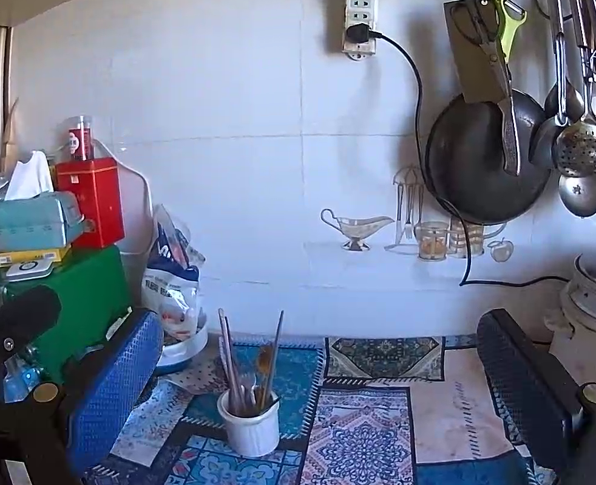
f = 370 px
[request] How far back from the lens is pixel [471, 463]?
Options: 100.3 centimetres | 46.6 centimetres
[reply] 46.6 centimetres
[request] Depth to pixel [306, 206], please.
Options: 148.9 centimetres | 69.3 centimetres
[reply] 69.3 centimetres
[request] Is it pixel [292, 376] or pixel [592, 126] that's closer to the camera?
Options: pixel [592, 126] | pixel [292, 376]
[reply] pixel [592, 126]
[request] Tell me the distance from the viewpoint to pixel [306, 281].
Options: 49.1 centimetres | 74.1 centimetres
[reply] 74.1 centimetres
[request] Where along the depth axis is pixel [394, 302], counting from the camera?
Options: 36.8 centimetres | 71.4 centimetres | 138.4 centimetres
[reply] 71.4 centimetres
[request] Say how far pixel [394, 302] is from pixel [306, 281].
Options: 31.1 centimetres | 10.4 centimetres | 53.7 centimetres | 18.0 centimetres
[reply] 18.0 centimetres
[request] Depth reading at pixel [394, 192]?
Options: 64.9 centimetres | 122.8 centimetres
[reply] 64.9 centimetres
